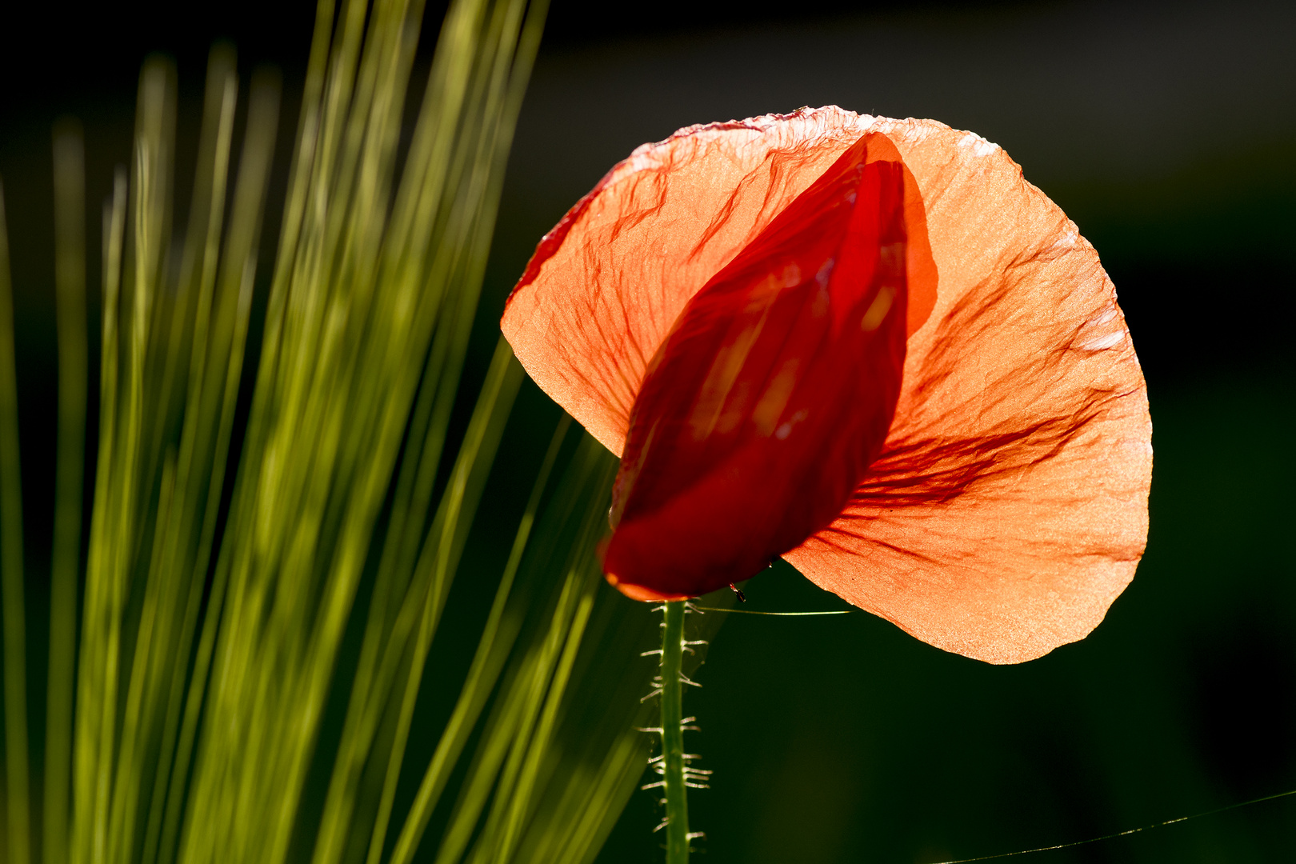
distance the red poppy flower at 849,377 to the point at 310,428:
3 inches
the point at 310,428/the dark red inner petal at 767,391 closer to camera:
The dark red inner petal at 767,391
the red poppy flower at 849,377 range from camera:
5 inches
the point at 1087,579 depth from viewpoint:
5 inches
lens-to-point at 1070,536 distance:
5 inches
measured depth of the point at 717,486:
5 inches
